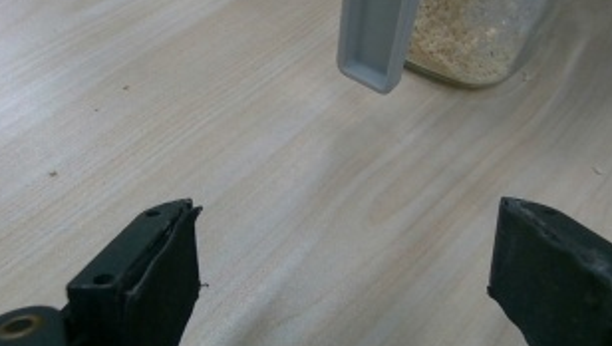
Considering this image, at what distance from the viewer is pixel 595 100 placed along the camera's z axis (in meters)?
0.17

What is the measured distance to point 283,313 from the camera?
0.12 meters

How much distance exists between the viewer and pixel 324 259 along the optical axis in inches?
5.28

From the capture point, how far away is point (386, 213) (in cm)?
14.3

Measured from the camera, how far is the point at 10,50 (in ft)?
0.62

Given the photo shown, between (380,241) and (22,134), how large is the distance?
0.449 feet

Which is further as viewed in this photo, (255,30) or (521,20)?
(255,30)

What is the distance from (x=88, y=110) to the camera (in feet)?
0.55

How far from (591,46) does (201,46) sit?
0.17m

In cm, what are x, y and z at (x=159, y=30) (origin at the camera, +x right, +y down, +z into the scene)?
(-6.5, -6.3, 19.4)

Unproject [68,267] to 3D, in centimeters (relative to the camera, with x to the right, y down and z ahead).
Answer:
(-7.4, 2.9, 13.3)

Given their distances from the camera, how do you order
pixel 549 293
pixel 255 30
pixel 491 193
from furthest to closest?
pixel 255 30 > pixel 491 193 > pixel 549 293

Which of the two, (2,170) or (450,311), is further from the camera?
(2,170)

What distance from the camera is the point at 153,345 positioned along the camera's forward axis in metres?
0.07

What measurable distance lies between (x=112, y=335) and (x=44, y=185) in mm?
109

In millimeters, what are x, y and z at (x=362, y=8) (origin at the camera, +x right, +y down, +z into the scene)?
(17, -48, 128)

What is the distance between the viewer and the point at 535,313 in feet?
0.26

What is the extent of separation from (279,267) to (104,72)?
11.3cm

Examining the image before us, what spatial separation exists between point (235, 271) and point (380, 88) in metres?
0.07

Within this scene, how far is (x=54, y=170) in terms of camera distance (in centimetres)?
15.3

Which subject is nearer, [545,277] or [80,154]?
[545,277]

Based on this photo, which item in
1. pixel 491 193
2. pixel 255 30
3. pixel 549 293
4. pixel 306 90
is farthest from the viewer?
pixel 255 30

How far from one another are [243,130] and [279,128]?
13 millimetres
